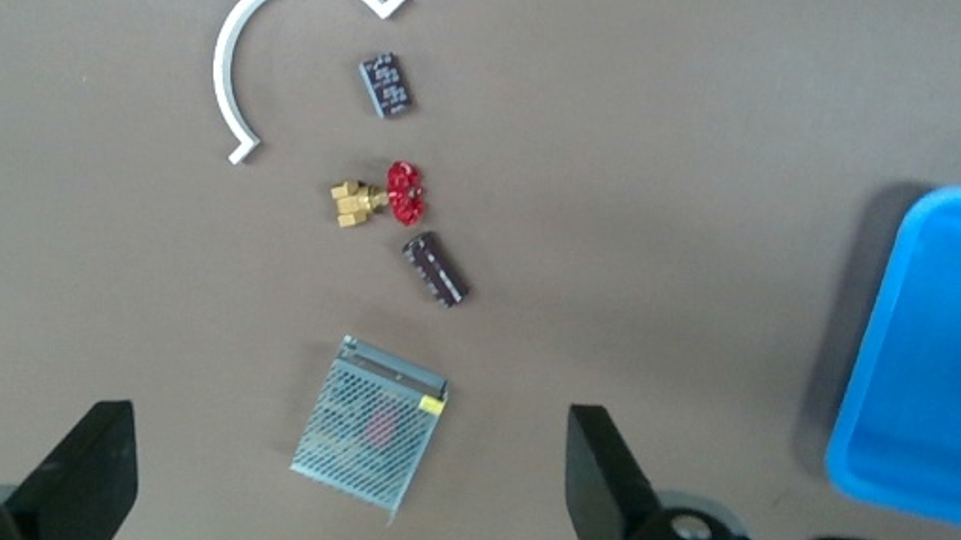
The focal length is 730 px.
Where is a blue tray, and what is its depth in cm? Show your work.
Pixel: (912, 438)
Opposite edges: (910, 210), (910, 510)
Apparent size = 510 - 210 = 300 px
Physical size ≈ 24.7 cm
Depth = focal length * physical size / apparent size = 730 * 24.7 / 300 = 60.1 cm
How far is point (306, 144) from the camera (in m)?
0.63
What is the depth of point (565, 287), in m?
0.62
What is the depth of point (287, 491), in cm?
67.2
